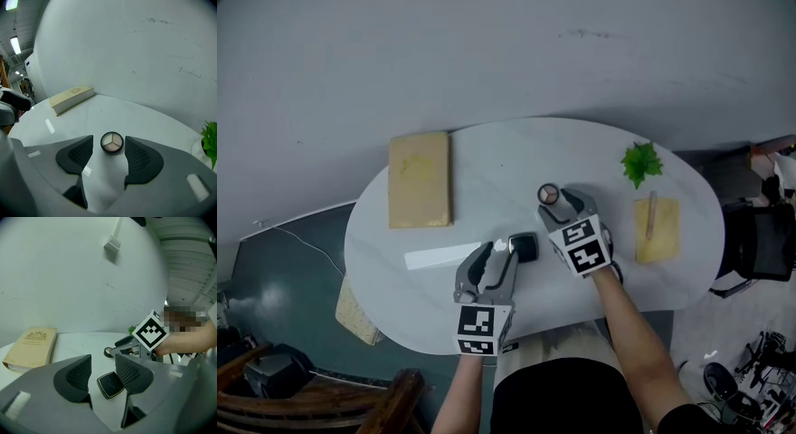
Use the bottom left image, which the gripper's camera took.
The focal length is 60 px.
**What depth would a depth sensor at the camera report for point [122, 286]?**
about 415 mm

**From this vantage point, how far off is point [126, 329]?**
about 666 mm

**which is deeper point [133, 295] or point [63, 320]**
point [133, 295]

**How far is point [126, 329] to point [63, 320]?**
about 572 mm

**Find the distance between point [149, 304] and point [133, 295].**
about 429 mm

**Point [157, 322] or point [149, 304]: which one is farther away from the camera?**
point [149, 304]

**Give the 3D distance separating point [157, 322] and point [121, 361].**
about 111 mm

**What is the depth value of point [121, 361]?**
about 87 mm

